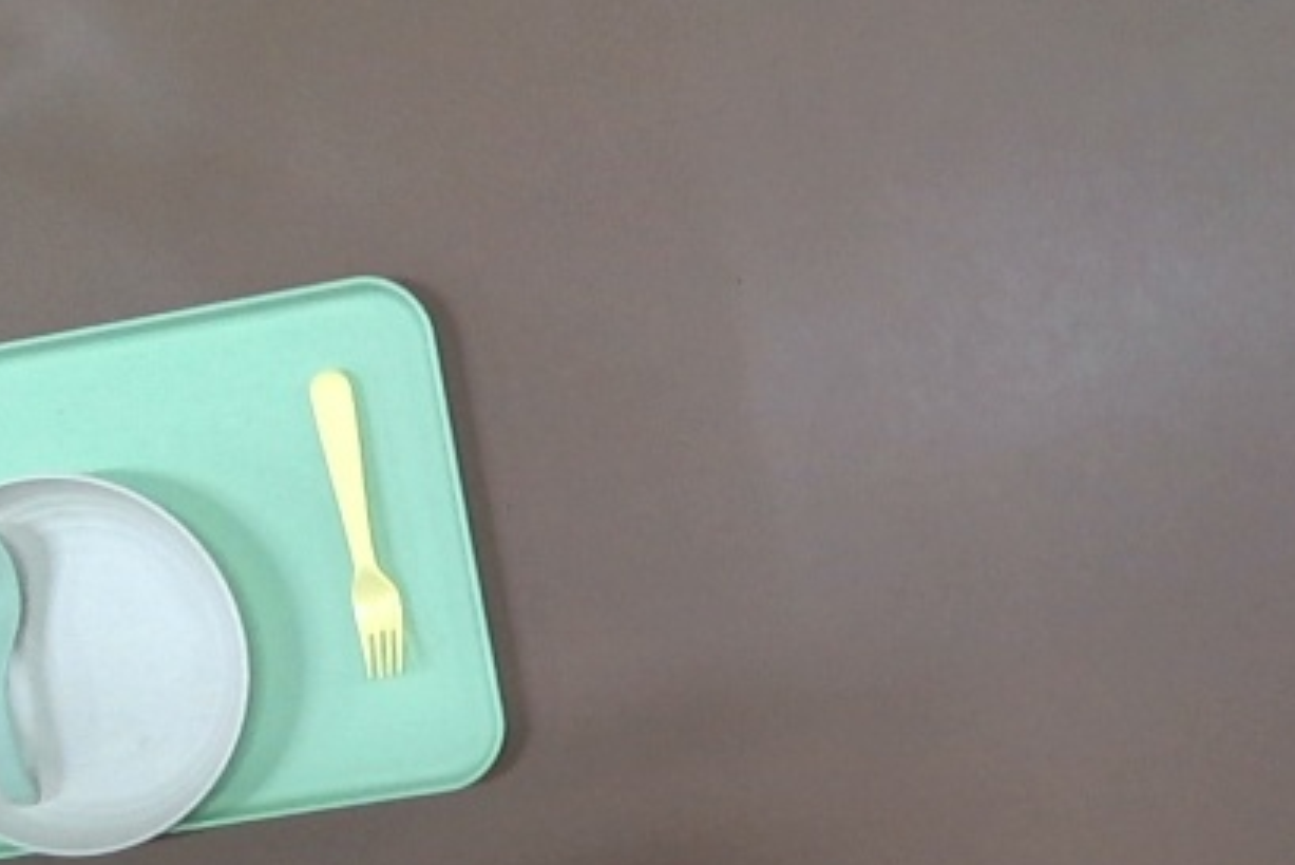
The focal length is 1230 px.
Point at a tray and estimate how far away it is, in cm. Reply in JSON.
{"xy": [178, 407], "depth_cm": 63.2}
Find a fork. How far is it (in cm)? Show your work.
Pixel: (375, 597)
Edge pixels: (329, 371), (392, 675)
Size in pixels = sqrt((392 - 329)**2 + (675 - 371)**2) = 310 px
True size ~ 15.9 cm
Distance = focal length * true size / size in pixels = 1230 * 15.9 / 310 = 63.1 cm
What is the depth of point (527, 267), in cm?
61.8
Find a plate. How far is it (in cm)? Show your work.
Pixel: (128, 660)
Edge pixels: (64, 476), (64, 853)
Size in pixels = 853 - 476 = 377 px
True size ~ 19.9 cm
Distance = focal length * true size / size in pixels = 1230 * 19.9 / 377 = 64.9 cm
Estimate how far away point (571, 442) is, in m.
0.62
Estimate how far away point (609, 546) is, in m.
0.63
